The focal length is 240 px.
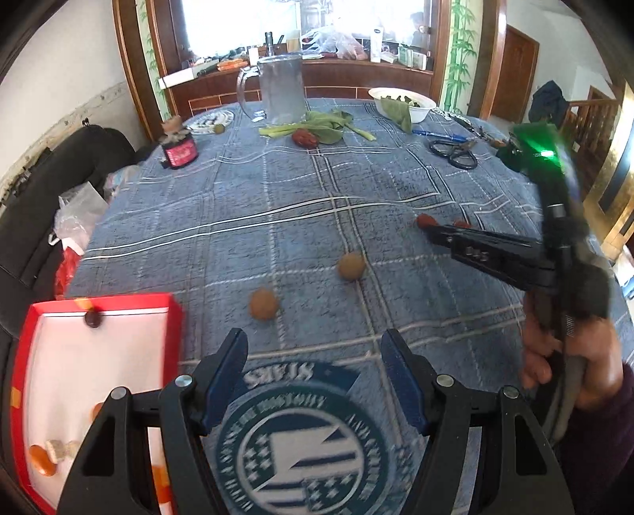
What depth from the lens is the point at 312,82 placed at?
735mm

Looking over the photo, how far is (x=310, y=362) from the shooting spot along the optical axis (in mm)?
170

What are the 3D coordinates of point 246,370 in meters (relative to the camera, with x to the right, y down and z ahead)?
(-0.050, 0.076, 0.166)

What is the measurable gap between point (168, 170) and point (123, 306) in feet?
0.892

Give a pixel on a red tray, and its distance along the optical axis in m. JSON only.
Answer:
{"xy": [119, 303], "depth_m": 0.175}

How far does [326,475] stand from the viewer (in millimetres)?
119

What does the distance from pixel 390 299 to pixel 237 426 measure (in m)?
0.156

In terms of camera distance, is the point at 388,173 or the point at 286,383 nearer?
the point at 286,383

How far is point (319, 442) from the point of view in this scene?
0.440ft

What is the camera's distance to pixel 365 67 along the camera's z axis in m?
0.666

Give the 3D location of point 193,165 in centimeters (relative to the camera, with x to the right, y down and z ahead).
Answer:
(-20.0, -17.0, 34.6)

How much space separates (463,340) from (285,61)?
17.80 inches

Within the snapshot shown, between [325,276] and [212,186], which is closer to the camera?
[325,276]

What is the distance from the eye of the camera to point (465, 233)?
14.6 cm

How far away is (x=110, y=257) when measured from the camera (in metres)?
0.235

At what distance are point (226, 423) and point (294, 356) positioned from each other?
0.240 feet

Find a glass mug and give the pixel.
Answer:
(281, 87)

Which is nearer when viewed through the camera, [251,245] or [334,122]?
[251,245]

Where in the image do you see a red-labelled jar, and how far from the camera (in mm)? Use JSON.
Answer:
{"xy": [179, 150], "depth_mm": 328}

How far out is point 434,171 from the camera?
0.295 m
